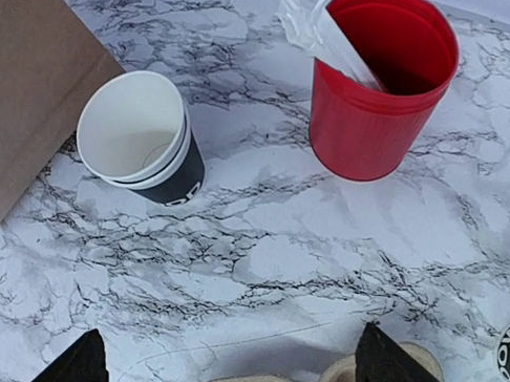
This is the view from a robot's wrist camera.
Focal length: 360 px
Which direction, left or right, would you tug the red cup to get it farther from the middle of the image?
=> right
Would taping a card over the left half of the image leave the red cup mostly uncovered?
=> yes
